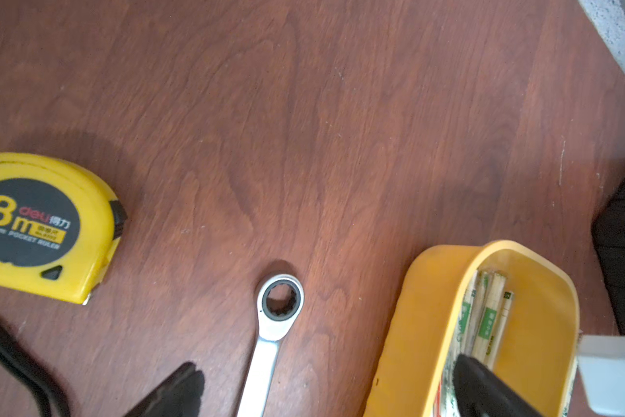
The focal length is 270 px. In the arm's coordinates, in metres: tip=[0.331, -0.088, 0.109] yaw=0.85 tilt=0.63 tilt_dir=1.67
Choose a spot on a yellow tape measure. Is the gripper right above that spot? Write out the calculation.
Yellow tape measure: pixel (29, 226)
Going straight down, the gripper lands at: (274, 292)
Error right in the image ~ -0.105 m
Error up in the image ~ 0.046 m
Image right, in the arm's axes = (cos(yaw), sin(yaw)) = (cos(0.85), sin(0.85)) = (0.660, 0.751)
Image up, in the arm's axes = (-sin(yaw), cos(yaw)) = (-0.751, 0.660)
Move = error right * image right + error up * image up = -0.105 * (0.660, 0.751) + 0.046 * (-0.751, 0.660) = (-0.104, -0.048) m
New position = tip + move = (0.331, -0.088) + (-0.104, -0.048) = (0.227, -0.136) m
Distance to move = sqrt((-0.104)**2 + (-0.048)**2) = 0.115 m
Lined up (within 0.02 m)? 0.115 >= 0.02, so no
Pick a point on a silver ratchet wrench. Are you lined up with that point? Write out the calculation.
Silver ratchet wrench: pixel (269, 342)
Going straight down, the gripper lands at: (274, 292)
Error right in the image ~ -0.003 m
Error up in the image ~ -0.030 m
Image right, in the arm's axes = (cos(yaw), sin(yaw)) = (cos(0.85), sin(0.85)) = (0.660, 0.751)
Image up, in the arm's axes = (-sin(yaw), cos(yaw)) = (-0.751, 0.660)
Move = error right * image right + error up * image up = -0.003 * (0.660, 0.751) + (-0.030) * (-0.751, 0.660) = (0.021, -0.022) m
New position = tip + move = (0.331, -0.088) + (0.021, -0.022) = (0.352, -0.110) m
Distance to move = sqrt(0.021**2 + (-0.022)**2) = 0.030 m
Lined up (within 0.02 m)? 0.030 >= 0.02, so no
